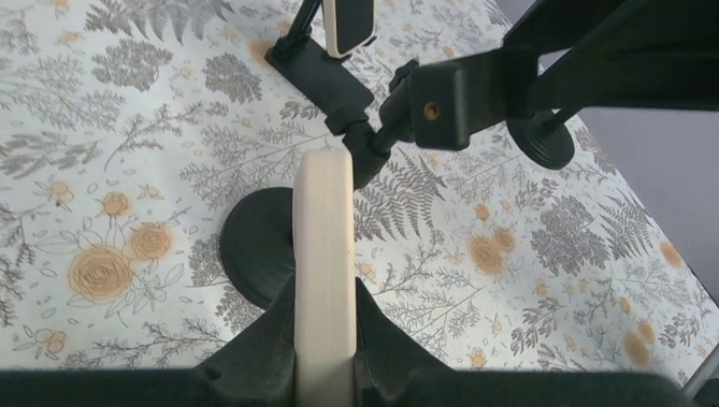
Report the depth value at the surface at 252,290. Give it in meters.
approx. 0.343 meters
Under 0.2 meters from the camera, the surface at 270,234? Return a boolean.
false
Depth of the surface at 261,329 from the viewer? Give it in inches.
approx. 3.7 inches
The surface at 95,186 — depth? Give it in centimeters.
approx. 33.4 centimeters
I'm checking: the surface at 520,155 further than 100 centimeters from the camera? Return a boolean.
false
